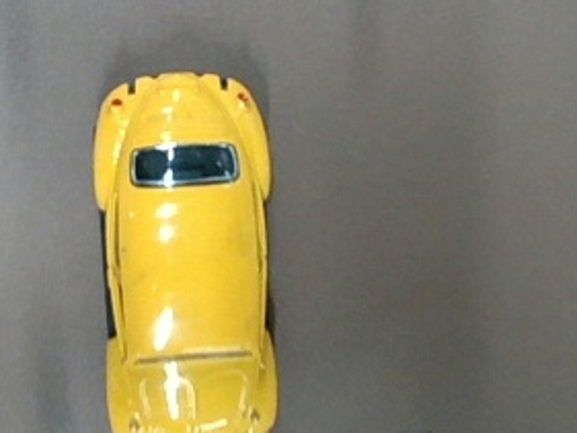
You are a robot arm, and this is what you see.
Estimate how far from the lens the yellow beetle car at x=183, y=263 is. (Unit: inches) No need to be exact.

Around 8 in

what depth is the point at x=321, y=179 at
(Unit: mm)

Around 236 mm

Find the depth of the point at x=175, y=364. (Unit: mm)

Around 214 mm

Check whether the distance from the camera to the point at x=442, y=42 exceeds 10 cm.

Yes

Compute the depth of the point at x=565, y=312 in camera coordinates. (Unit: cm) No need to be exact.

Around 26 cm

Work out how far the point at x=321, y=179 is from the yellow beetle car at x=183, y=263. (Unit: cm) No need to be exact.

Around 5 cm

